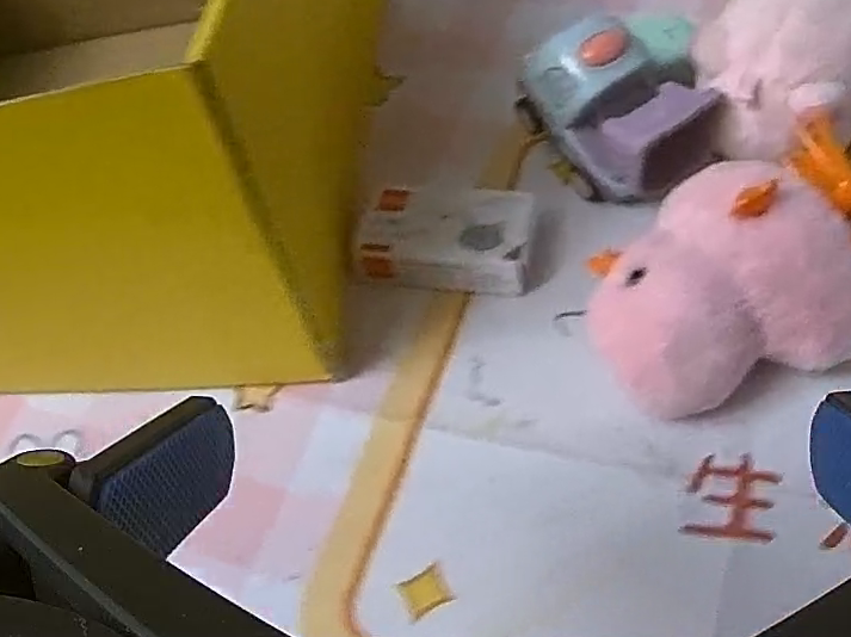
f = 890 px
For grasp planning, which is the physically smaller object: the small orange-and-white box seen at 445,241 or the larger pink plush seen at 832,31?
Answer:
The small orange-and-white box
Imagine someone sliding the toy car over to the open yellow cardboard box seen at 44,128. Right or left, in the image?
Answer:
Left
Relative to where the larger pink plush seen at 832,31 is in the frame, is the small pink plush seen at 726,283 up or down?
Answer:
Down
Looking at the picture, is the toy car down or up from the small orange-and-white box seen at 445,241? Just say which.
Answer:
Up
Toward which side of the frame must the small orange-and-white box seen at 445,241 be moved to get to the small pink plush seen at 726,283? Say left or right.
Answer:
Right
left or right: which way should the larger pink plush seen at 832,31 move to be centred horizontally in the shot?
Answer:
Left
